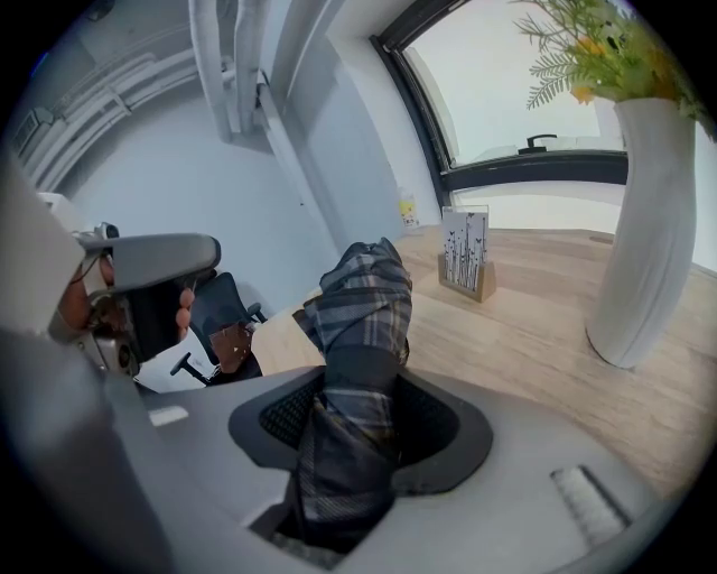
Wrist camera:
What margin of depth does the spot at (459, 159) have over the umbrella near (363, 295)?
Approx. 53.4 centimeters
What's the depth of the spot at (275, 311) in this frame?
Approx. 152.4 centimeters
Tell me the distance from the camera to the spot at (361, 224).
Approx. 106.1 centimeters
distance from camera to the spot at (234, 259)?
Approx. 126.1 centimeters
I want to know how far the spot at (248, 225) is from the camera.
Approx. 126.9 centimeters
